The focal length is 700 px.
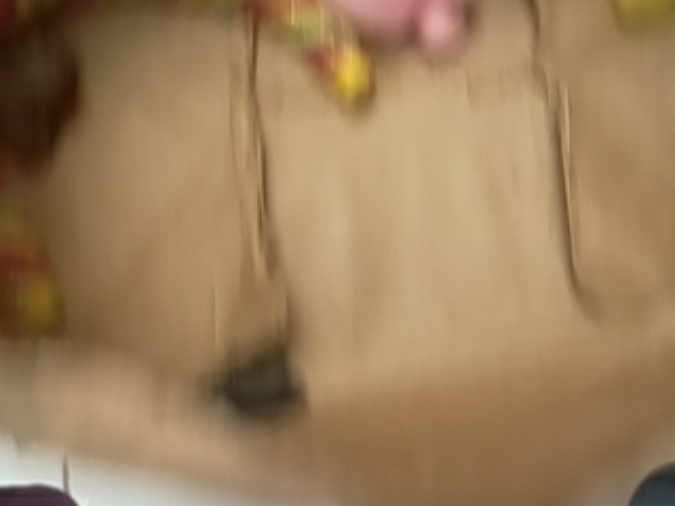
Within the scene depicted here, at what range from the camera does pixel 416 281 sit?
24.7cm

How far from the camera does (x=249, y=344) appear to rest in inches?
9.48

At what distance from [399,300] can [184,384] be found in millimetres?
81

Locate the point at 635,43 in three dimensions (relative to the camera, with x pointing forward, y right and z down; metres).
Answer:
(0.249, 0.107, -0.076)

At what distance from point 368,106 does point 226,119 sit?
1.99 inches

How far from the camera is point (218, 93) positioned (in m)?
0.250

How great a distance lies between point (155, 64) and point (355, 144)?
3.04 inches

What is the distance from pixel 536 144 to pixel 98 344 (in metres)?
0.171

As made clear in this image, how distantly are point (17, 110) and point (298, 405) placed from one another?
139 millimetres

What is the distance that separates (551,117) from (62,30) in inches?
6.96

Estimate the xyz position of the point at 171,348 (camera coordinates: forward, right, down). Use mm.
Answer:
(243, -58, 33)

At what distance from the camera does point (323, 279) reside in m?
0.248

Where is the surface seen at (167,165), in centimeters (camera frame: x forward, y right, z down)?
(24.9, -6.0, -3.1)

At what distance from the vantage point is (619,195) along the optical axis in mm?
246

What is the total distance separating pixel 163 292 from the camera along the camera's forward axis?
0.245 meters

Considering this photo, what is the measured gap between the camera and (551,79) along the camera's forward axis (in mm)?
249

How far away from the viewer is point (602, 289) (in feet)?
0.799

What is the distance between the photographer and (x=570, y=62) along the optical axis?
0.816ft
